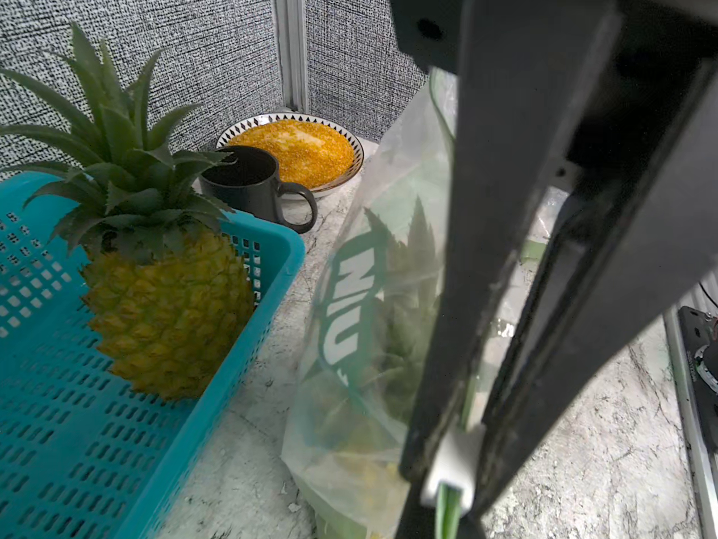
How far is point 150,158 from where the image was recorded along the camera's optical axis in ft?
0.79

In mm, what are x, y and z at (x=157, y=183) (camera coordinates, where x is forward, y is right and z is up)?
(253, -116, 48)

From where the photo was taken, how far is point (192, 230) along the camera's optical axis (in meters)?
0.28

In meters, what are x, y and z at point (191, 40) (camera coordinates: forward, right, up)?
(0.571, -0.223, 0.298)

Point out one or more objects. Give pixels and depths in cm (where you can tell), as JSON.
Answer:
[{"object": "zip-top bag", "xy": [341, 378]}, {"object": "green zip strip", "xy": [446, 508], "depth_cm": 7.3}, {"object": "black mug", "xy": [251, 187], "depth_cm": 42.1}]

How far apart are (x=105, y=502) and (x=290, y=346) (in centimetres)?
16.5

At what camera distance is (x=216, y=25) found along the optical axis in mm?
594

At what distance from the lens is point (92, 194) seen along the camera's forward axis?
0.813 ft

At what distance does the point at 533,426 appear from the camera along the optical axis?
6.5 centimetres

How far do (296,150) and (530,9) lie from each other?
1.638 ft

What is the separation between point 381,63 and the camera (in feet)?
2.21

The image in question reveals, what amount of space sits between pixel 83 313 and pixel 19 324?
0.04 m

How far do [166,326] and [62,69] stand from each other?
0.34 meters

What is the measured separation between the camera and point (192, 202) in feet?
0.88

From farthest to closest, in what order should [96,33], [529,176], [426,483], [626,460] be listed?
[96,33] → [626,460] → [426,483] → [529,176]

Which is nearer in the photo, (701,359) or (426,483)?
(426,483)

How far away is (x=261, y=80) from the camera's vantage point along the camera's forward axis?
712 millimetres

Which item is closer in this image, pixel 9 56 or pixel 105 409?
pixel 105 409
